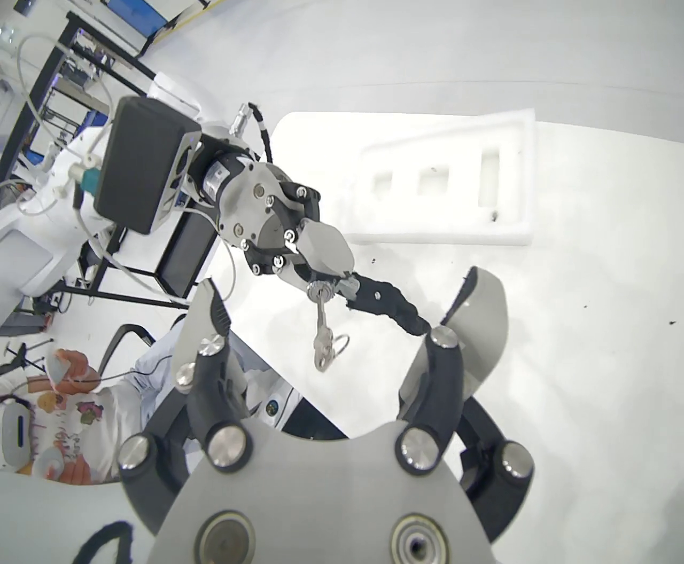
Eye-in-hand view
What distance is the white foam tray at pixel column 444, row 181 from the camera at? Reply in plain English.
Relative to the camera, the white foam tray at pixel column 444, row 181 sits at a depth of 42.1 cm.
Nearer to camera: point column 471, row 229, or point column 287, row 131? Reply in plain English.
Measured from the camera, the closer of point column 471, row 229 and point column 287, row 131 is point column 471, row 229.
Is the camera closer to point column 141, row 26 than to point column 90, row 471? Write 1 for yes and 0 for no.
0
